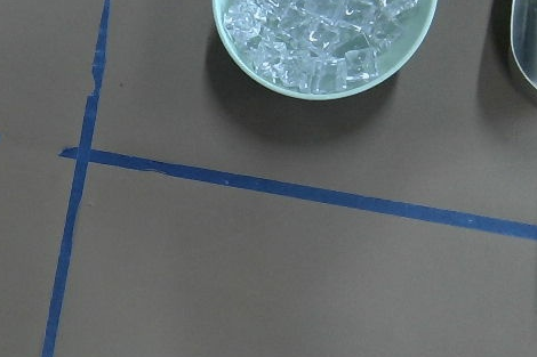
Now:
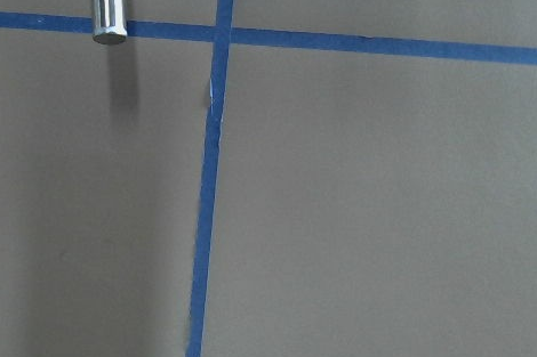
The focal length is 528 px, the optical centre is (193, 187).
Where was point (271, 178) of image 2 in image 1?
out of view
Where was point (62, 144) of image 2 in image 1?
[479, 337]
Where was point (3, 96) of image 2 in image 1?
[425, 285]
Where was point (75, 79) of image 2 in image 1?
[500, 278]
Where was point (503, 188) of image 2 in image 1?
out of view
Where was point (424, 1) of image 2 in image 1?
out of view
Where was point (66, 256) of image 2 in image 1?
out of view
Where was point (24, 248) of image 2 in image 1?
out of view
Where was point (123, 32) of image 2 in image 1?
out of view
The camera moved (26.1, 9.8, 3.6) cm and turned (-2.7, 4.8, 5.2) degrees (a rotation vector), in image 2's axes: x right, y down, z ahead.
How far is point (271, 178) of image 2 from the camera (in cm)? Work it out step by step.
Match in image 1: out of view, so can't triangulate
Estimated depth ~ 33.9 cm
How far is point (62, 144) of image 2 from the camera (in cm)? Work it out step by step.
Match in image 1: (479, 337)
Lens distortion: small
With the camera's turn undone = (479, 337) rotated by (2.7, -4.8, -5.2) degrees = (432, 282)
Shift in x = 432 - 62 = 370 px
Pixels from centre = 432 - 193 = 239 px
Depth = (focal length * move right - pixels from centre * move ahead) / shift = (528 * 26.1 - 239 * 3.6) / 370 = (13780.8 - 860.4) / 370 = 12920.4 / 370 = 34.9 cm
